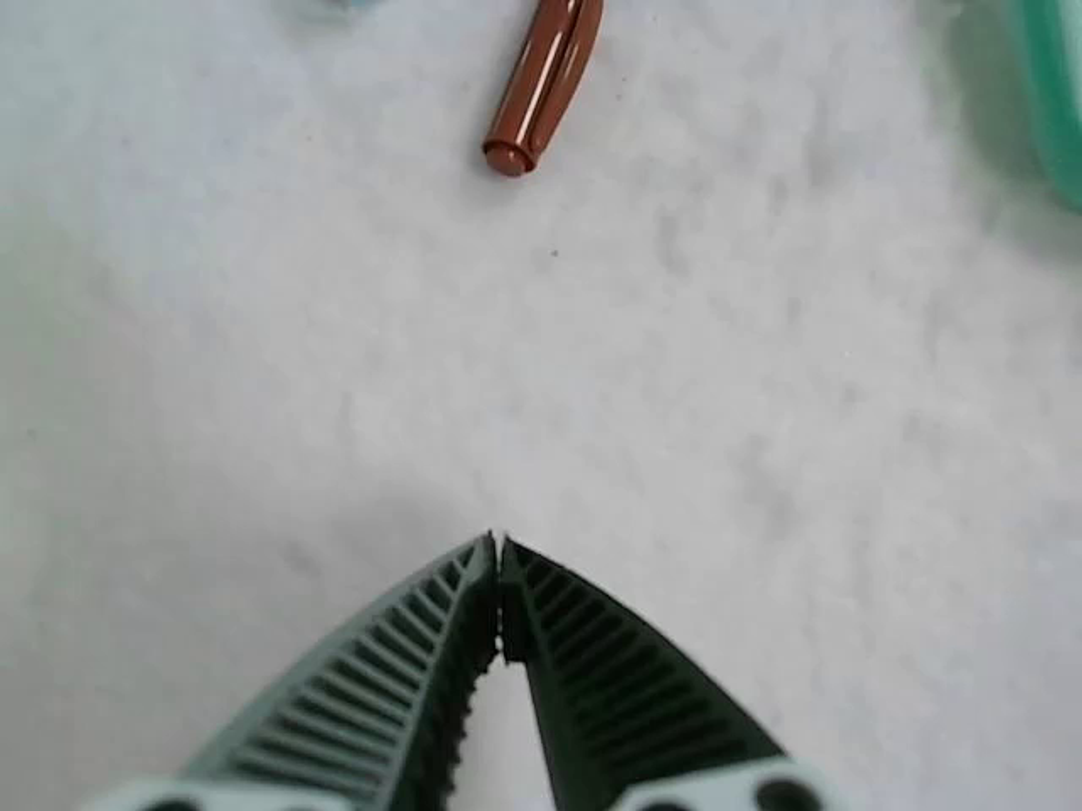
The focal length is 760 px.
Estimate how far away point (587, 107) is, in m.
0.159
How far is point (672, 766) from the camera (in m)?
0.080
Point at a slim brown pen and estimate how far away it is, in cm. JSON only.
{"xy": [541, 85], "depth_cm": 15.3}
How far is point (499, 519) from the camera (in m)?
0.143
